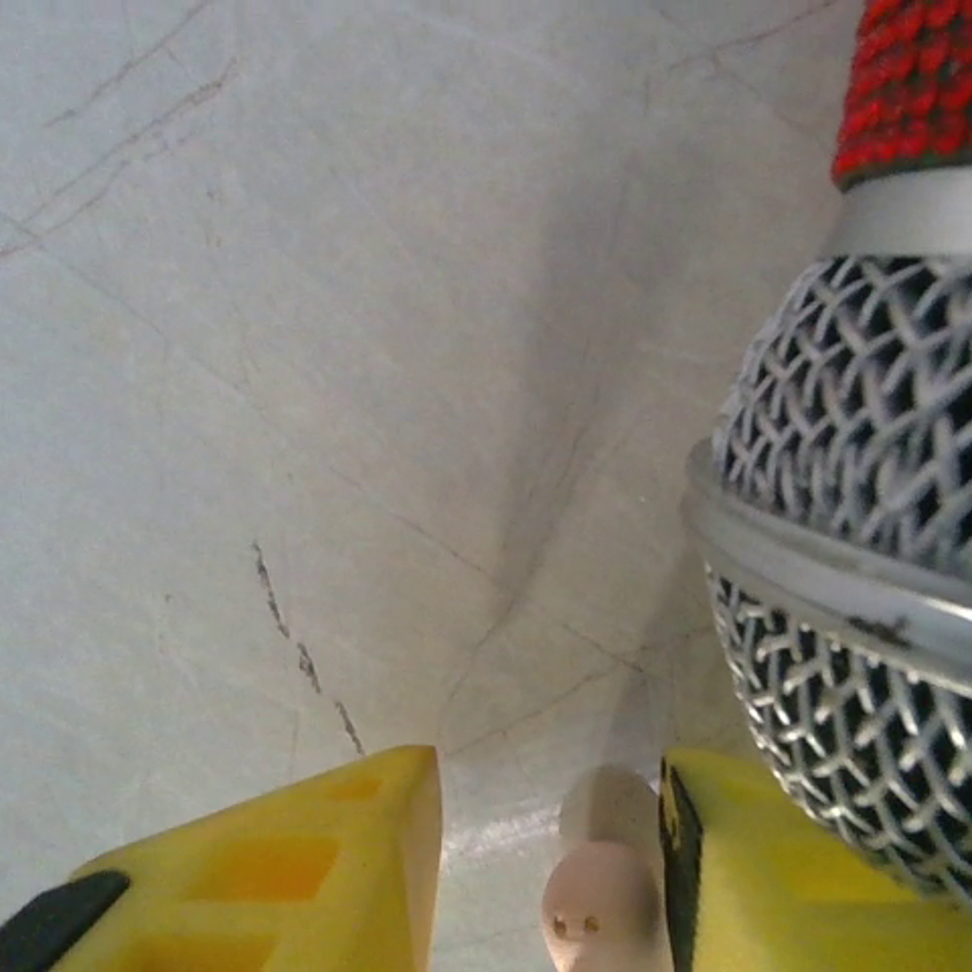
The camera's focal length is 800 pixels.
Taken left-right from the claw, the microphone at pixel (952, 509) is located 1 inch to the right.
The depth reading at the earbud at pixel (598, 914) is 4 inches.
